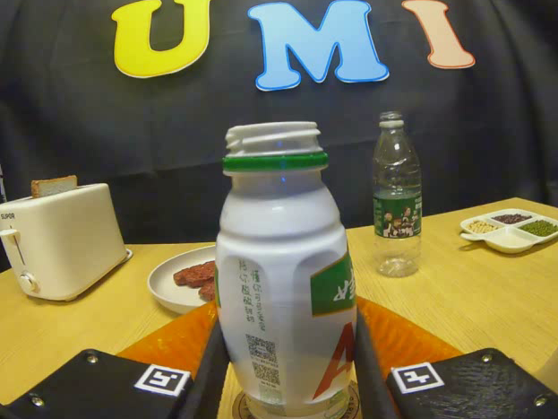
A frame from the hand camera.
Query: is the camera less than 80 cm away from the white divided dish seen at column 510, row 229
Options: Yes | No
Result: Yes
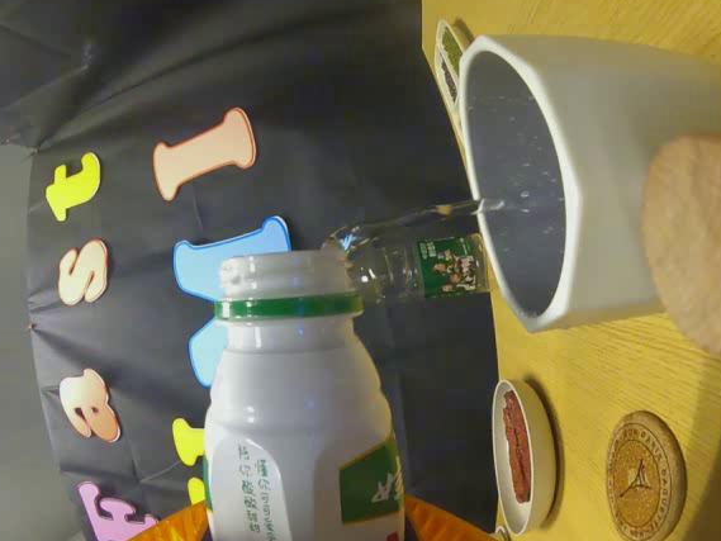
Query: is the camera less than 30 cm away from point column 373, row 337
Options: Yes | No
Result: No
